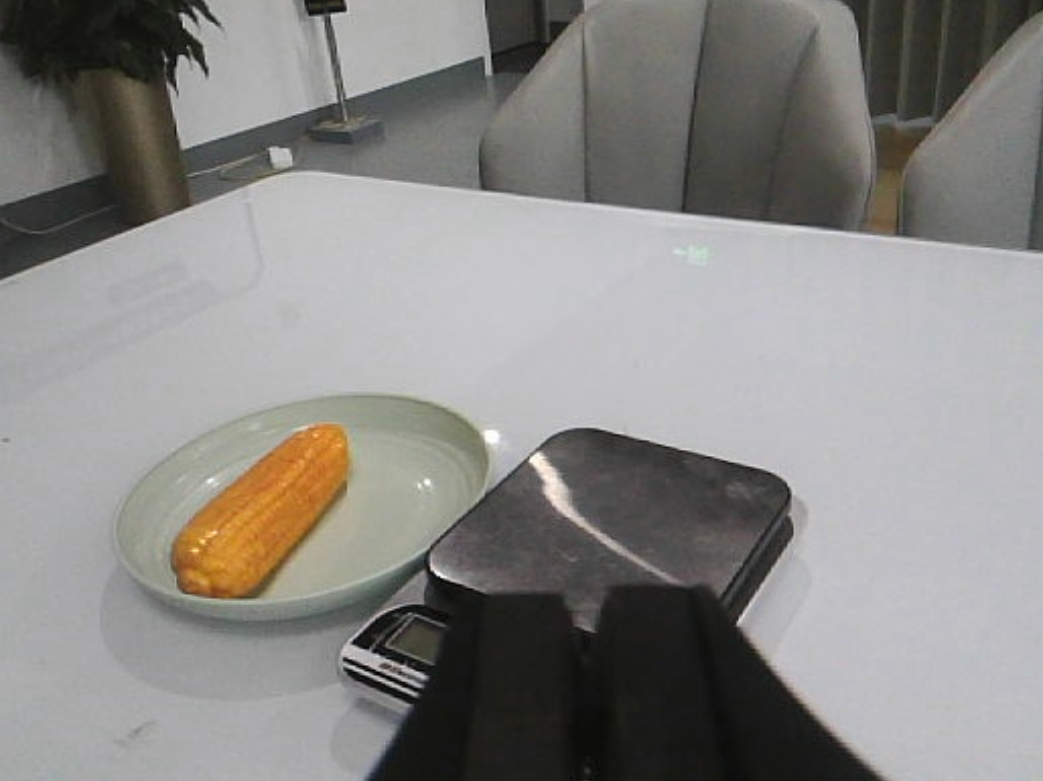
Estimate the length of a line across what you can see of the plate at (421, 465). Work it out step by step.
True size ≈ 19.2 cm
Edges: (122, 562), (488, 453)
Size in the image = √((488 - 122)² + (562 - 453)²) = 382 px
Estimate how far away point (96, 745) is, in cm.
42.4
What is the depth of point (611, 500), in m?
0.486
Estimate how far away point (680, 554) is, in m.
0.444
